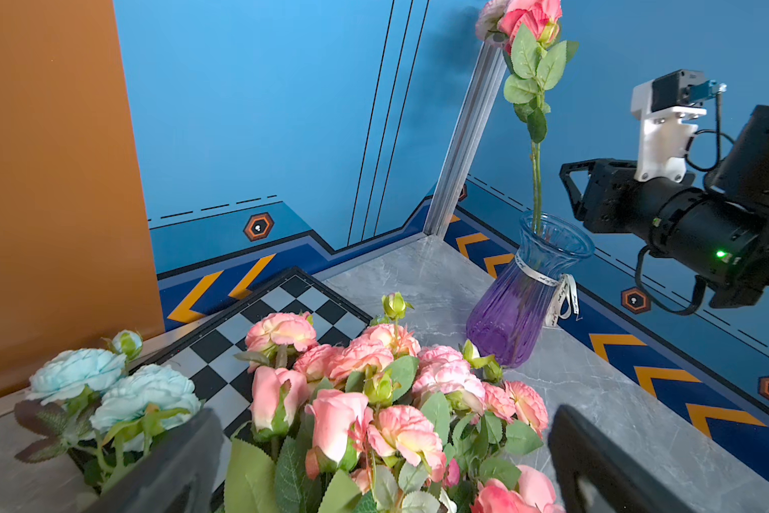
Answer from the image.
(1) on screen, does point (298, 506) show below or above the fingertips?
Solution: Below
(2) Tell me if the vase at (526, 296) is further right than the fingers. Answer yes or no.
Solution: Yes
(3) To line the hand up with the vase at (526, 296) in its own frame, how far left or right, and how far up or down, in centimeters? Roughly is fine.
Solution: Right: 20 cm; down: 21 cm
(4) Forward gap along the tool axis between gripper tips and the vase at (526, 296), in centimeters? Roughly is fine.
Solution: ~33 cm
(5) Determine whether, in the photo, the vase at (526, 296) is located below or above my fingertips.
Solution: Above
